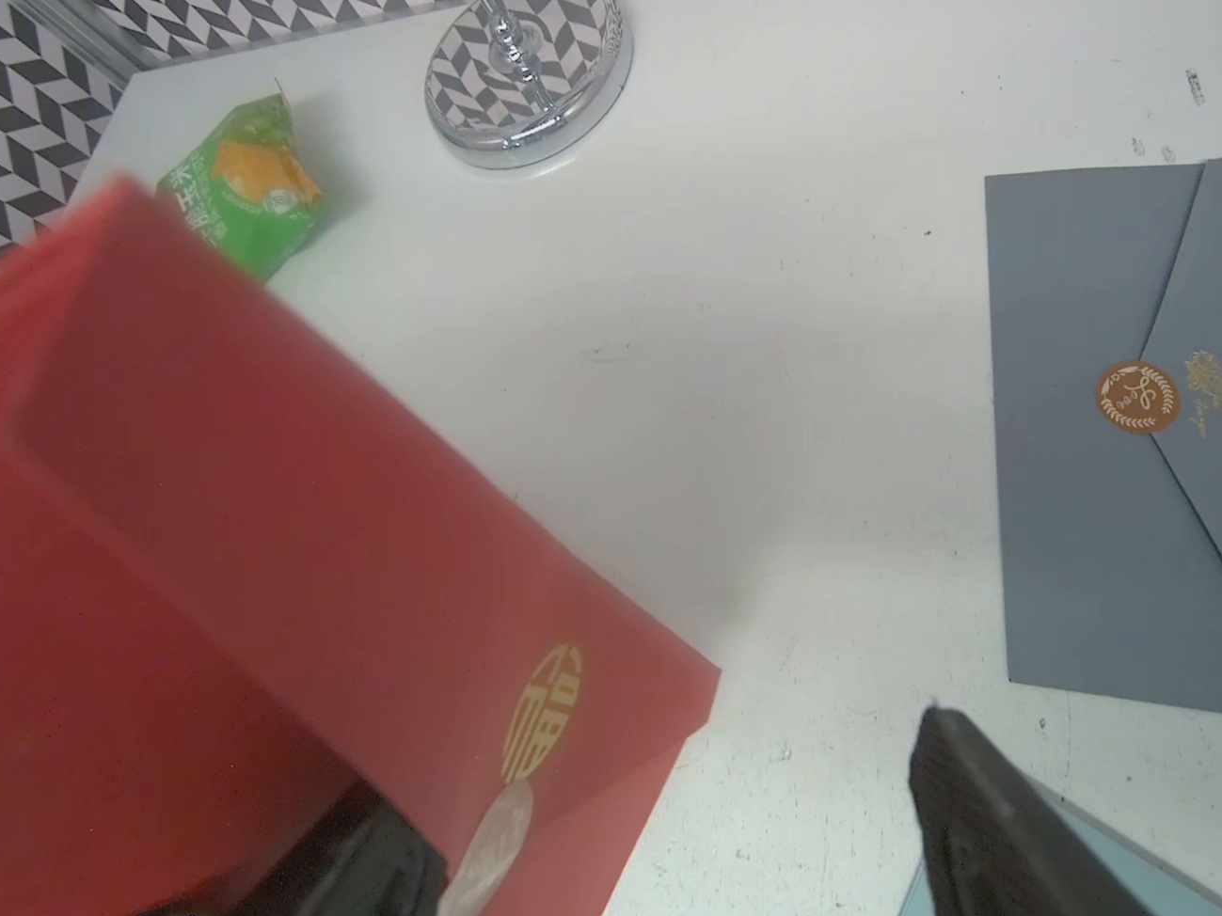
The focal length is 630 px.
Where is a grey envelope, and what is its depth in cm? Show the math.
Pixel: (1173, 582)
Edges: (1153, 167), (1193, 707)
Apparent size = √((1193 - 1153)² + (707 - 167)²) = 541 px
Physical size ≈ 21.6 cm
Distance = focal length · physical size / apparent size = 630 · 21.6 / 541 = 25.2 cm
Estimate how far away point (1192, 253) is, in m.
0.27
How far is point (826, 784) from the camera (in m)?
0.24
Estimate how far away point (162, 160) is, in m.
0.54
